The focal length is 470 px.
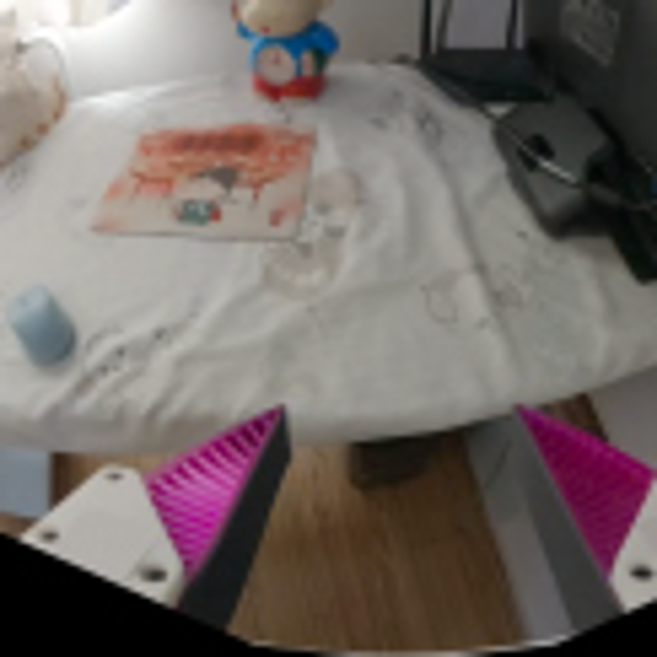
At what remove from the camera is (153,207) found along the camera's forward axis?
1.725 ft

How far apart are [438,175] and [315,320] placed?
0.839 ft

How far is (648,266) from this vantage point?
0.450 metres

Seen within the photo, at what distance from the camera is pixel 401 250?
48.2 centimetres

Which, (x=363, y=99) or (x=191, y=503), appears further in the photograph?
(x=363, y=99)

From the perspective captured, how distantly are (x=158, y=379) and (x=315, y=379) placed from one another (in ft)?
0.467

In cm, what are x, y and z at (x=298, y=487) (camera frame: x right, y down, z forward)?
(-8.5, 40.3, 114.3)

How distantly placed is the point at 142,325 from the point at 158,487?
14.09 inches

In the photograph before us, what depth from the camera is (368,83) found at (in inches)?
26.36

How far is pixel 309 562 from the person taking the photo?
1036 millimetres

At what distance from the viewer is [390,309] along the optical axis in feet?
1.461

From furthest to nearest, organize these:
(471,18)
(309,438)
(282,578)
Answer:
(282,578) → (471,18) → (309,438)

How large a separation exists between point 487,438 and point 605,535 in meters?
1.046

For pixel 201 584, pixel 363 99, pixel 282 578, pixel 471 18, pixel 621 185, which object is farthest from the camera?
pixel 282 578

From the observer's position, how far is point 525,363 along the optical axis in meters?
0.408

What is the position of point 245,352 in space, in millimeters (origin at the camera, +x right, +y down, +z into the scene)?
(-76, 23, 422)

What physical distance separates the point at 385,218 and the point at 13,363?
1.458 feet

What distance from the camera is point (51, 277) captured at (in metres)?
0.471

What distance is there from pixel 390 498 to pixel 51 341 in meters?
0.920

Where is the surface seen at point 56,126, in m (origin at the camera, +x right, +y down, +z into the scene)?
(-0.471, -0.300, 0.634)

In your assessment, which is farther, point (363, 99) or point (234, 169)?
point (363, 99)

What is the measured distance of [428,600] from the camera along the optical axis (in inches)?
38.31
